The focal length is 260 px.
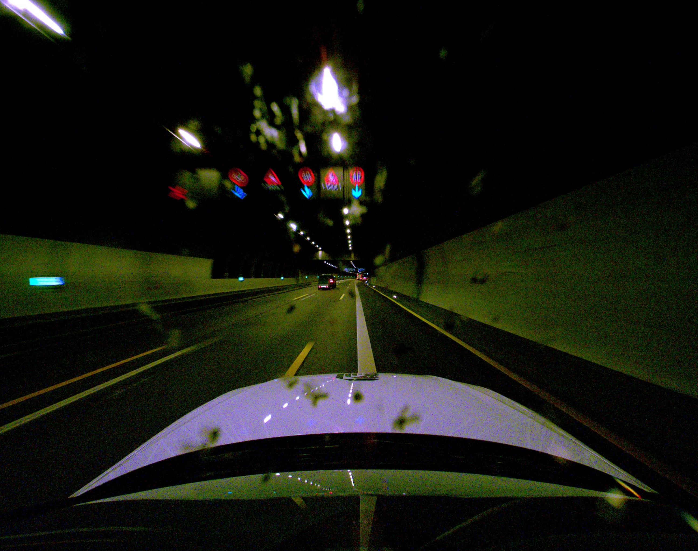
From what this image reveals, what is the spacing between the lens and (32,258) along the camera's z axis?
33.4ft

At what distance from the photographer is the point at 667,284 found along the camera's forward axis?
3.51m

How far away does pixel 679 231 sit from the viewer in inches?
132

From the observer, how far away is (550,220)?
17.7ft

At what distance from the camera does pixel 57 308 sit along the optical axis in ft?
35.6

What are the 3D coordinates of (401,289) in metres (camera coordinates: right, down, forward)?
(4.24, 1.37, 23.21)

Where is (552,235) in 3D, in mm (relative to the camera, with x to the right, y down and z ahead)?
(4145, -803, 5441)

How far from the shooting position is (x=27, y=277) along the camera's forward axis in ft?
33.1

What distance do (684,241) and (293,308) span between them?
475 inches

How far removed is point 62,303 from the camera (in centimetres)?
1114

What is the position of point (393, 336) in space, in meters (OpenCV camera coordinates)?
(1.04, 1.61, 6.84)

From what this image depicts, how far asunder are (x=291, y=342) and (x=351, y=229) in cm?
2497

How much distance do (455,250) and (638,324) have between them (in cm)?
712

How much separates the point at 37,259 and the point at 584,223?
17661 mm

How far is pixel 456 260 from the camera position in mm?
10854

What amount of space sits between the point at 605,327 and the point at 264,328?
25.4ft

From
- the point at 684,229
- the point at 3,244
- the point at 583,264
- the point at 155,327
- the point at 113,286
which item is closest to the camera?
the point at 684,229

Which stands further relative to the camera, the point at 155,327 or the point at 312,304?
the point at 312,304

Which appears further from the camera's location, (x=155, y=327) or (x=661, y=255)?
(x=155, y=327)

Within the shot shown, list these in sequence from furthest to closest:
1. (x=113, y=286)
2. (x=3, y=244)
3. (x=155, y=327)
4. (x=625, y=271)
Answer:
(x=113, y=286)
(x=3, y=244)
(x=155, y=327)
(x=625, y=271)

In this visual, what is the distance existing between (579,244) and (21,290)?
17485 millimetres

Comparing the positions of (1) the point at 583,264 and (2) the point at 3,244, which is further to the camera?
(2) the point at 3,244

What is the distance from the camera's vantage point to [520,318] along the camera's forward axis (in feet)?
21.3
